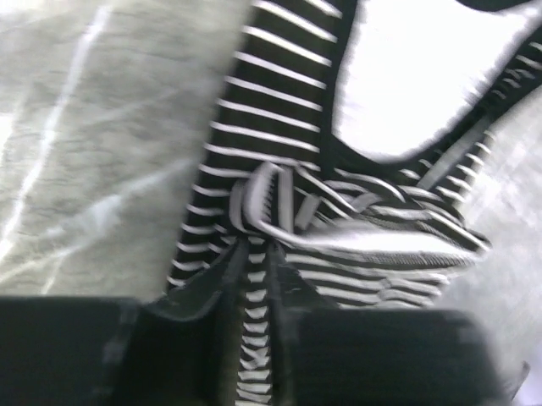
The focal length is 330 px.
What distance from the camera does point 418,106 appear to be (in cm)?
19.7

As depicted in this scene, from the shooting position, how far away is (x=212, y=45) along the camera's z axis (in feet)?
0.42

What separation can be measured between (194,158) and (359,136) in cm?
9.3

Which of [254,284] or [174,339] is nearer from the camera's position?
[174,339]

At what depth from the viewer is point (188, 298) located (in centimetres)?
8.0

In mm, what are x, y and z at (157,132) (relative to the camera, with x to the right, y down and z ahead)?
(-45, -29, 132)

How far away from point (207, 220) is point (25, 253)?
0.235ft

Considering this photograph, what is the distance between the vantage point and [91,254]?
13.8cm

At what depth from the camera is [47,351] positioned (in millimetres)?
31

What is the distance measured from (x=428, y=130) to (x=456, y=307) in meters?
0.22

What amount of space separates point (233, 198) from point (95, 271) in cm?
6.8

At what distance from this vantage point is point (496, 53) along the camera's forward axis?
212mm

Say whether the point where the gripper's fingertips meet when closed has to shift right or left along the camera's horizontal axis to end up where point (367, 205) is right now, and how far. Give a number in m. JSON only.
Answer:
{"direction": "right", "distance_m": 0.059}

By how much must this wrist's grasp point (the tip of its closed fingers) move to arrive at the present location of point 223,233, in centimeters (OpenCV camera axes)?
(-1.6, -0.4, 0.9)

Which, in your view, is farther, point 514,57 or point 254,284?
point 514,57

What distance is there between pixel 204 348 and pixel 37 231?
90 mm

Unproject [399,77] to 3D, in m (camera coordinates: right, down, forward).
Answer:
(0.071, -0.070, 0.181)

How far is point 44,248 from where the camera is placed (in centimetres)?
12.8

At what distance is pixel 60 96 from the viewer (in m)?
0.11

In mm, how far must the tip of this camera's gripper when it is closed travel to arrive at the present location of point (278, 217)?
16

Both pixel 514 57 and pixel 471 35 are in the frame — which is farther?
pixel 514 57

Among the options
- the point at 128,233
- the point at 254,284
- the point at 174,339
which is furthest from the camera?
the point at 254,284

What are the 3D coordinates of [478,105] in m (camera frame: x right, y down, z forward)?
(0.142, -0.068, 0.224)

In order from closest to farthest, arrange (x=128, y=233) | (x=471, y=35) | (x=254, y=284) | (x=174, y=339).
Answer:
(x=174, y=339)
(x=128, y=233)
(x=254, y=284)
(x=471, y=35)

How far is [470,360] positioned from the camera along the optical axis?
0.099 ft

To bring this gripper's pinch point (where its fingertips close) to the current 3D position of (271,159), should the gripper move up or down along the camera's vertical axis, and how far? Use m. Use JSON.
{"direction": "up", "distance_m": 0.039}

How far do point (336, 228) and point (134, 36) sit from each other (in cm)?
12.0
